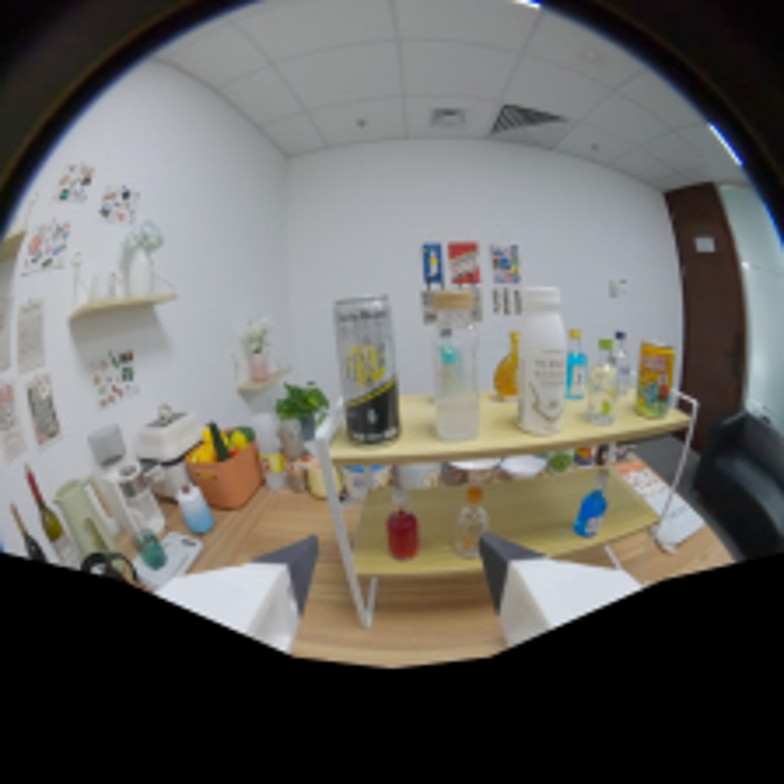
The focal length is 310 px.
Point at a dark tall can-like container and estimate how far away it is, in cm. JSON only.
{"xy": [369, 369], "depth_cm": 27.6}
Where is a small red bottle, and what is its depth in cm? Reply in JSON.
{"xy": [404, 530], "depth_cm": 33.7}
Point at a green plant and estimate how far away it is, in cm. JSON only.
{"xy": [302, 407], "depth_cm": 147.1}
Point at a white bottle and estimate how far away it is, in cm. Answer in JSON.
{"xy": [544, 362], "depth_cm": 26.7}
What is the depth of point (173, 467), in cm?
65.0
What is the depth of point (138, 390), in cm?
72.3
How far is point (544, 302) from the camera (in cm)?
25.8
